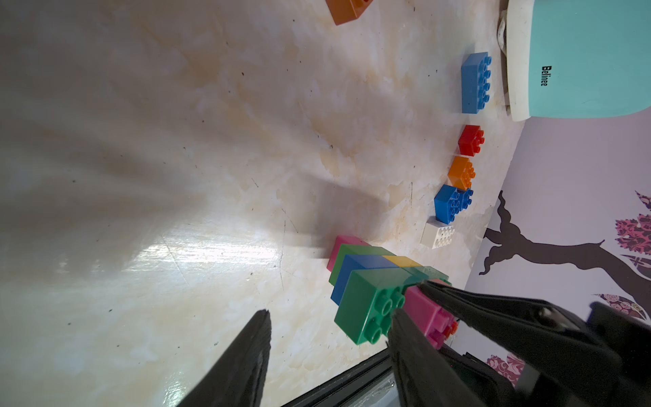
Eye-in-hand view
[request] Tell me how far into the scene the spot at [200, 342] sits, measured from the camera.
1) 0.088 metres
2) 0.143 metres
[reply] 2
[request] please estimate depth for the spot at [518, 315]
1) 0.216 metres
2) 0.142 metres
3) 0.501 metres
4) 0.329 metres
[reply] 2
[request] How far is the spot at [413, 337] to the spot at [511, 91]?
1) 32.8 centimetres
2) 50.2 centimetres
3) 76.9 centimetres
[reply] 2
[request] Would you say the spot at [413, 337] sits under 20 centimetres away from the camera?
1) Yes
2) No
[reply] 1
